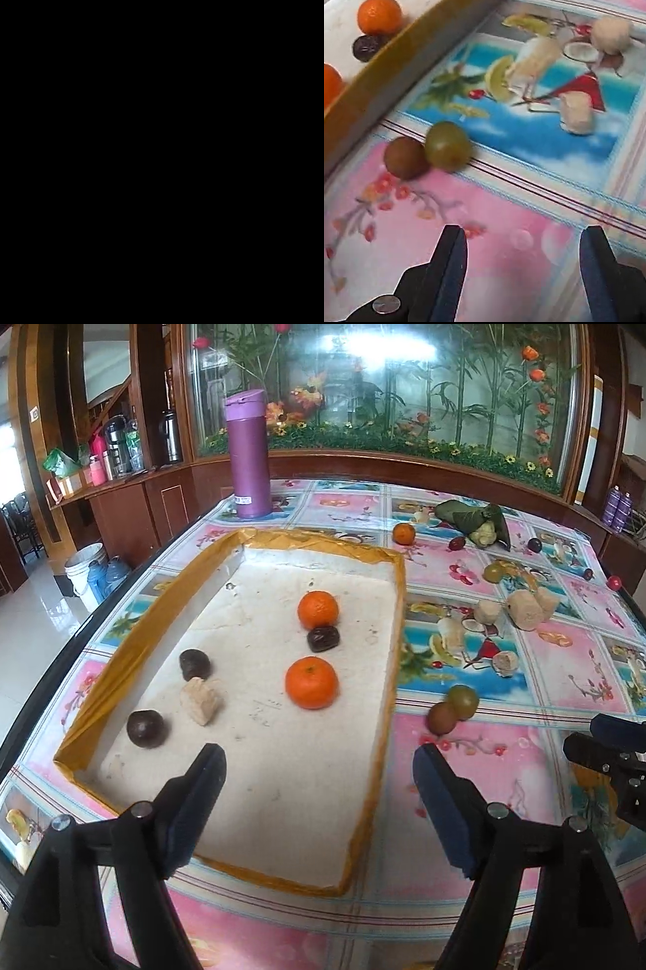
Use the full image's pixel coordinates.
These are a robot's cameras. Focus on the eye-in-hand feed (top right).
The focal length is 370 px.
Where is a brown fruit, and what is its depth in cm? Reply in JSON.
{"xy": [405, 157], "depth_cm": 17.7}
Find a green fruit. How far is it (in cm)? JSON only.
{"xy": [447, 145], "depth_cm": 17.6}
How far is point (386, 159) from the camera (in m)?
0.178
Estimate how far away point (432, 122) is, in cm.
20.9
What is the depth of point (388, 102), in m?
0.210
